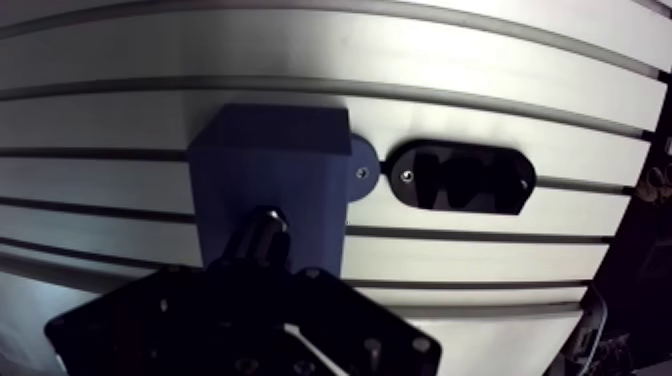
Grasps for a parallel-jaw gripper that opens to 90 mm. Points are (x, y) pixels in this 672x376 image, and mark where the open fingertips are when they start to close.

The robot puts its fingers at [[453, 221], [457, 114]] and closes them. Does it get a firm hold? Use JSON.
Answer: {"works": true}

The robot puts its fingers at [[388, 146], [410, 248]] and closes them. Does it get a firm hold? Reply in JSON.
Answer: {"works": false, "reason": "slips"}

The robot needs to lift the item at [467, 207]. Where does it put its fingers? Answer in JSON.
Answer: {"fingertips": [[444, 125], [467, 215]]}

